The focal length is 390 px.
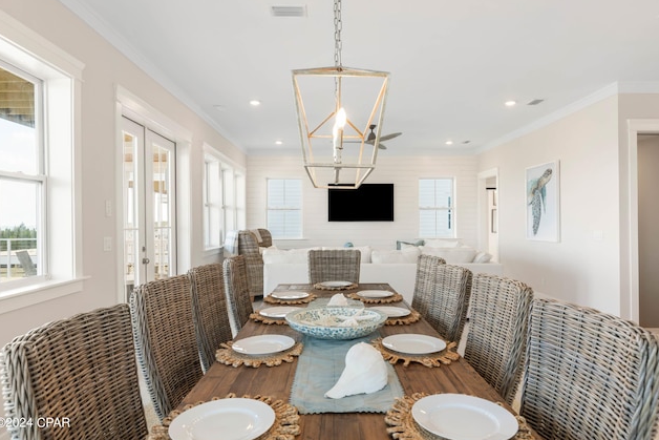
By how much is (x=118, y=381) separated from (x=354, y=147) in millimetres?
7206

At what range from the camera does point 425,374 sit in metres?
1.24

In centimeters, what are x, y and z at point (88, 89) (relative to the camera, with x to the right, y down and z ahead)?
(-173, -93, 279)

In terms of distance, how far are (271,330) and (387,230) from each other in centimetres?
686

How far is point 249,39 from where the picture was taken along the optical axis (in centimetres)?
322

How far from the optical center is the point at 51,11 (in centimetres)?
241

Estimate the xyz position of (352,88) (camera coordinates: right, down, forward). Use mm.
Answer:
(256, -1492, 4421)

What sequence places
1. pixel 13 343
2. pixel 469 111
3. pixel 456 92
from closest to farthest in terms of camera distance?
pixel 13 343 → pixel 456 92 → pixel 469 111

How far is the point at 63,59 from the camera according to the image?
8.12 feet

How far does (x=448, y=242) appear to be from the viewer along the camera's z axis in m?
7.99

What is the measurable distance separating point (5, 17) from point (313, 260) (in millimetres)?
2396

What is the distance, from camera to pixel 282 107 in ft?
17.2

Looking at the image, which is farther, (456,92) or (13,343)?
(456,92)

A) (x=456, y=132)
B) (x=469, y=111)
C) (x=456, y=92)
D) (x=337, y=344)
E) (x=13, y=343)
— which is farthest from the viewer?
(x=456, y=132)

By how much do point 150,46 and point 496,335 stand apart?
3.47 metres

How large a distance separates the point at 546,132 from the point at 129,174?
5.57 meters

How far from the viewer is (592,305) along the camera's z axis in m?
4.66

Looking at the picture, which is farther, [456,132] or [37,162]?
[456,132]

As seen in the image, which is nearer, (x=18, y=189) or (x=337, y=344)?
(x=337, y=344)

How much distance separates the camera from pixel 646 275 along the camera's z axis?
189 inches

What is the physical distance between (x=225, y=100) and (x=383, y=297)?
3615mm

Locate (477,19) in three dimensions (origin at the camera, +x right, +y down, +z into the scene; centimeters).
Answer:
(111, -149, 290)

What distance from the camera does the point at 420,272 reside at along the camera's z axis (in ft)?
8.33
